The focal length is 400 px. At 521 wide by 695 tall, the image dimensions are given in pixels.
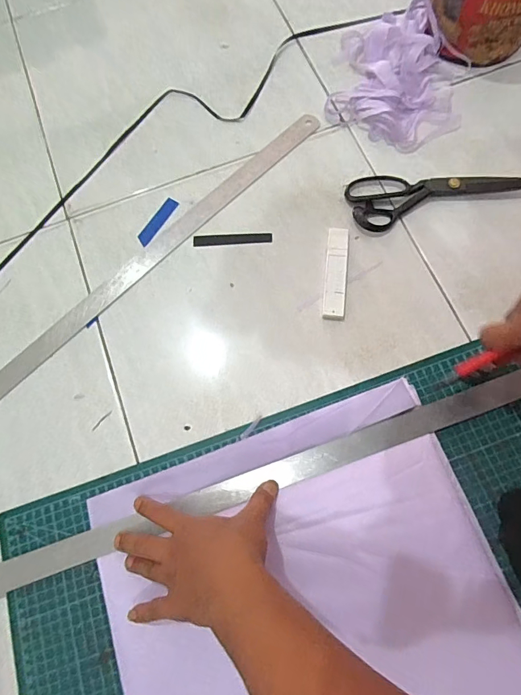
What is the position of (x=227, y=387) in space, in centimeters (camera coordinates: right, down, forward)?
(-3.8, 4.6, 46.1)

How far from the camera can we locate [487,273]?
49.3 centimetres

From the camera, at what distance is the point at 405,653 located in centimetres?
36.4

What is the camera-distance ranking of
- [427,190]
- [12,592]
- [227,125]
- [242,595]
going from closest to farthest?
[242,595], [12,592], [427,190], [227,125]

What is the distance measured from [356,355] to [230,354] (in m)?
0.146

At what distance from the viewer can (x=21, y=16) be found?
24.61 inches

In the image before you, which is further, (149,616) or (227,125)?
(227,125)

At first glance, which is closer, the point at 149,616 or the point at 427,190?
the point at 149,616

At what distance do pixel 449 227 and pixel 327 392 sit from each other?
0.870 ft

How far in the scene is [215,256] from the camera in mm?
509

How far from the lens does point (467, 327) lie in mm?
473

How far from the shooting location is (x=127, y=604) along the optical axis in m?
0.389

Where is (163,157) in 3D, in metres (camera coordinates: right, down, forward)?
(-0.133, -0.261, 0.554)

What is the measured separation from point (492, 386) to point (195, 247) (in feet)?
1.262

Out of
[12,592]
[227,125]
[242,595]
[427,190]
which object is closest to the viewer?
[242,595]

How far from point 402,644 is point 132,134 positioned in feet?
2.214

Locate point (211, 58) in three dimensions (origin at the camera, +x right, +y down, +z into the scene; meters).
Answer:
(-0.072, -0.426, 0.597)

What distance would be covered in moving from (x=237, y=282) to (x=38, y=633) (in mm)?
421

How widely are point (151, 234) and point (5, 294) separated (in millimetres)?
193

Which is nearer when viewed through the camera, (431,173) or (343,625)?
(343,625)

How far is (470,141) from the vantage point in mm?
546

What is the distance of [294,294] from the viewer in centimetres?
49.4

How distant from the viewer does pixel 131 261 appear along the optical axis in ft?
1.670
